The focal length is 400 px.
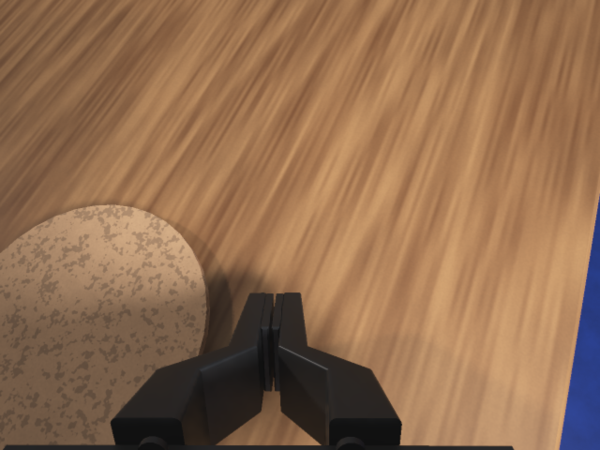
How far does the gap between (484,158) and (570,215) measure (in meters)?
0.035

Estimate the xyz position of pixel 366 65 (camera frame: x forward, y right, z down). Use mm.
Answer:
(179, 29, -71)

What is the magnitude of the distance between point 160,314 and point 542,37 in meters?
0.193

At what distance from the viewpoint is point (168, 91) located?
18.3 centimetres

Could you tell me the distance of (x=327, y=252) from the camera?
0.144 meters

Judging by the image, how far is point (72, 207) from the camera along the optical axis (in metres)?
0.162

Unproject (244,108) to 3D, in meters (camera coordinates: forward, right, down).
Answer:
(0.175, -0.024, -0.051)

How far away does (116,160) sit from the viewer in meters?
0.170

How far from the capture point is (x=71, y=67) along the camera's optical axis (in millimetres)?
196

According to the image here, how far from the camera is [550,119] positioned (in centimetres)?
15.8

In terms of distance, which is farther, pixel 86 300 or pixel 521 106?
pixel 521 106

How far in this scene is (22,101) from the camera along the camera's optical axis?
19.0 cm

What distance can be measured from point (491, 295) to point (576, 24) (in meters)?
0.133

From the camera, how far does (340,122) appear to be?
0.548ft

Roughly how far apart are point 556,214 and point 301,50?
0.413 ft

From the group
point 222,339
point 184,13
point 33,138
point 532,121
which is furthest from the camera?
point 184,13

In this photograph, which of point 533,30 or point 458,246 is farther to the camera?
point 533,30
